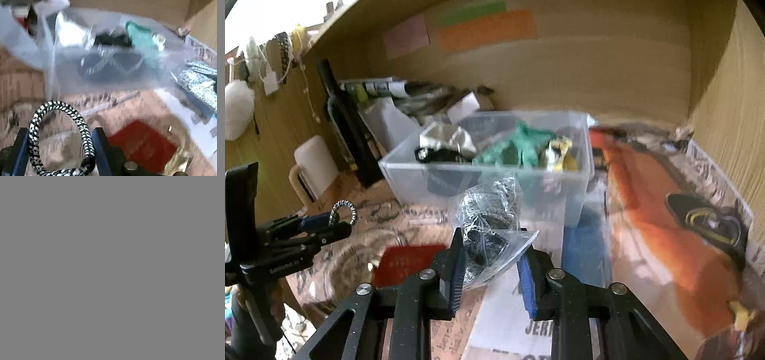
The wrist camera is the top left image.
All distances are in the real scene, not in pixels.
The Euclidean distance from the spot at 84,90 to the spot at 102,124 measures 2.1 inches.
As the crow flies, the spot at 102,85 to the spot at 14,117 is 4.8 inches.
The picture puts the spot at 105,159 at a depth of 3.5 inches.
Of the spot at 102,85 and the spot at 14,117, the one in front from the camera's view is the spot at 14,117.
